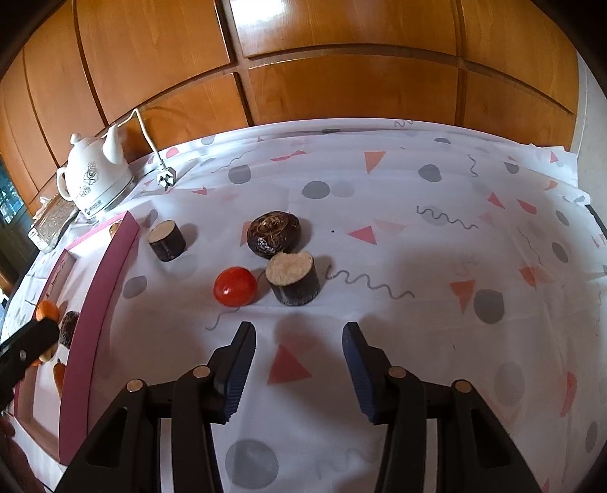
Pixel (x=231, y=105) vs the red tomato near (x=234, y=286), which is nearer the lens? -> red tomato near (x=234, y=286)
How far back from the lens is the counter near (x=417, y=182)? Answer in cm. Leave out the unit. -> 22.8
Is the dark hairy round fruit near (x=274, y=234) nearer the camera than pixel (x=268, y=103), or is it the reverse? -> dark hairy round fruit near (x=274, y=234)
If I'm looking through this camera, how far away is pixel (x=275, y=248)? Answer in cm. Leave out the unit. -> 17.8
